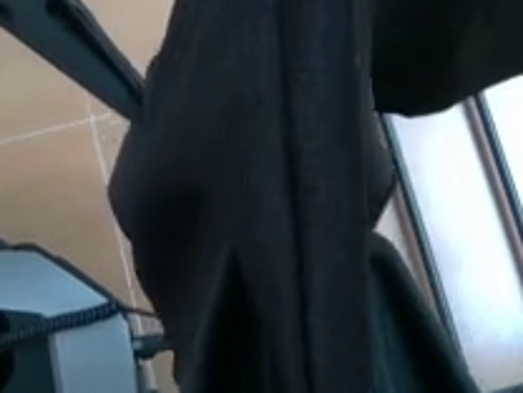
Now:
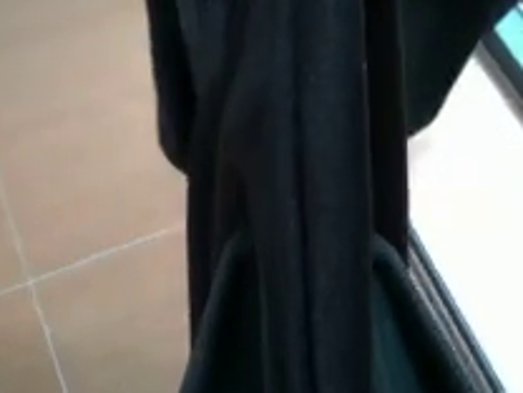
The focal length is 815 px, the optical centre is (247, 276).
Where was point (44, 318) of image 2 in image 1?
[103, 160]
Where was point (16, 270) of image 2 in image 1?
[78, 105]
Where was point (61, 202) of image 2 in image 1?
[129, 36]
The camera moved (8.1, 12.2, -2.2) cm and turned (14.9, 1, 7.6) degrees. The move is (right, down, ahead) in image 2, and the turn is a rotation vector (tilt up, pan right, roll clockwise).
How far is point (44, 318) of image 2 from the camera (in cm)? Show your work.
Match in image 1: (103, 160)
Lens distortion: small
Without the rotation = (103, 160) rotated by (-14.9, -1, -7.6) degrees = (88, 394)
Parallax in y = 394 - 318 = 76 px
Pixels from centre = 394 - 276 = 118 px
Depth = (focal length * move down - pixels from centre * move ahead) / parallax = (815 * 12.2 - 118 * (-2.2)) / 76 = (9943 - (-259.6)) / 76 = 10202.6 / 76 = 134.2 cm
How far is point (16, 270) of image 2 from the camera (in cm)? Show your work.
Match in image 1: (78, 105)
Lens distortion: small
Without the rotation = (78, 105) rotated by (-14.9, -1, -7.6) degrees = (59, 343)
Parallax in y = 343 - 270 = 73 px
Pixels from centre = 343 - 276 = 67 px
Depth = (focal length * move down - pixels from centre * move ahead) / parallax = (815 * 12.2 - 67 * (-2.2)) / 73 = (9943 - (-147.4)) / 73 = 10090.4 / 73 = 138.2 cm
